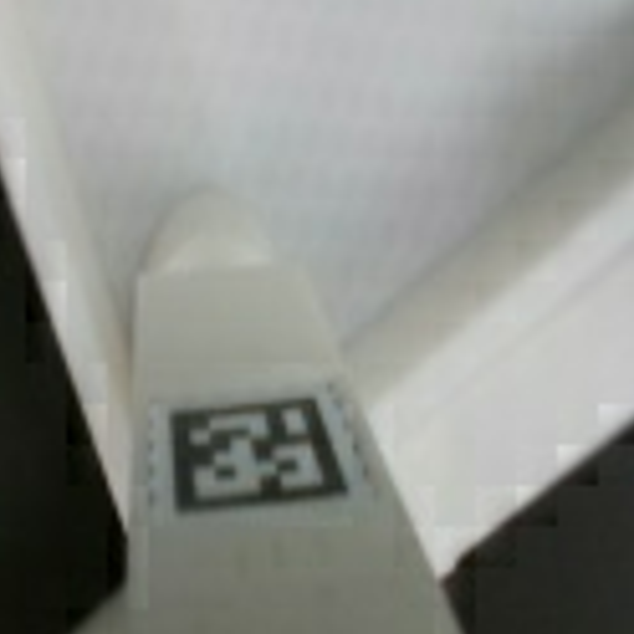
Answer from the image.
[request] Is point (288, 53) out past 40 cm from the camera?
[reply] No
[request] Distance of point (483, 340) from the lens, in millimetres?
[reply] 173 mm
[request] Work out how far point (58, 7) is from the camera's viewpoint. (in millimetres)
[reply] 172 mm
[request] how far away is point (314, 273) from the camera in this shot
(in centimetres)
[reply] 19.1 cm
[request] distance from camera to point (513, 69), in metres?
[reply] 0.192 m
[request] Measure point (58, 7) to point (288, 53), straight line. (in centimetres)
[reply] 5.1 cm
